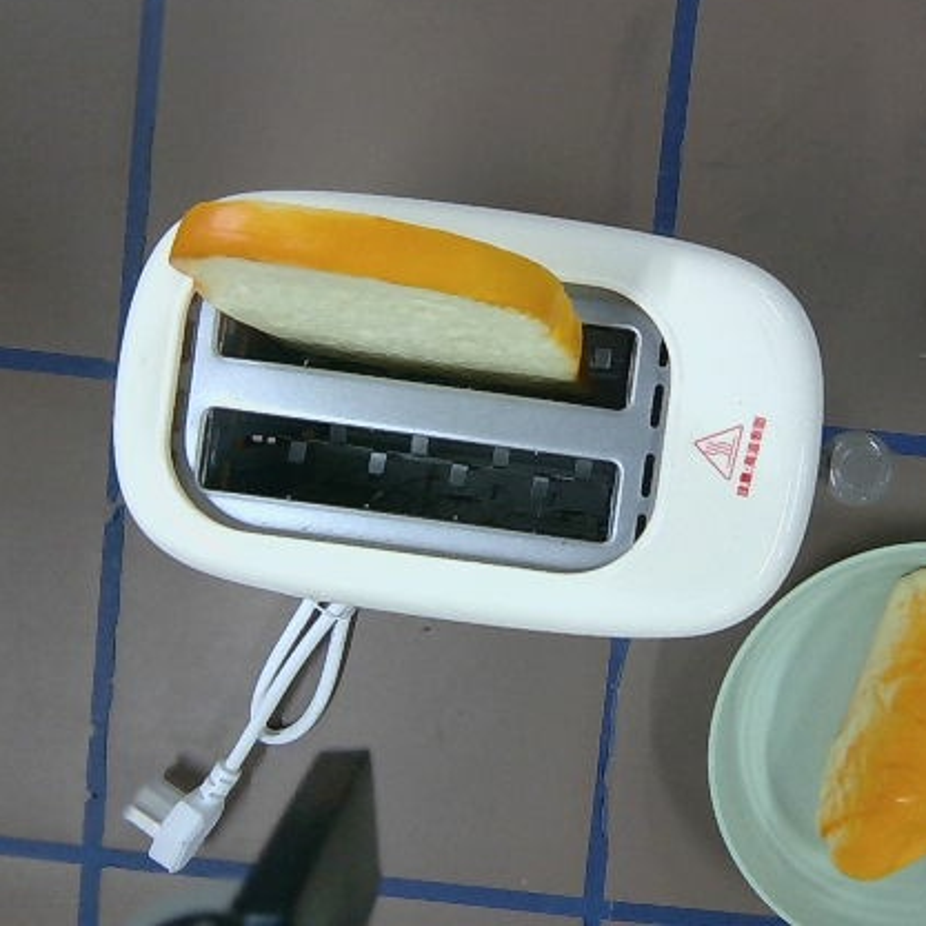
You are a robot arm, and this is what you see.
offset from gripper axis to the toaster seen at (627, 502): Left 0.006 m / up 0.009 m.
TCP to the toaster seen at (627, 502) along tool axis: 0.162 m.
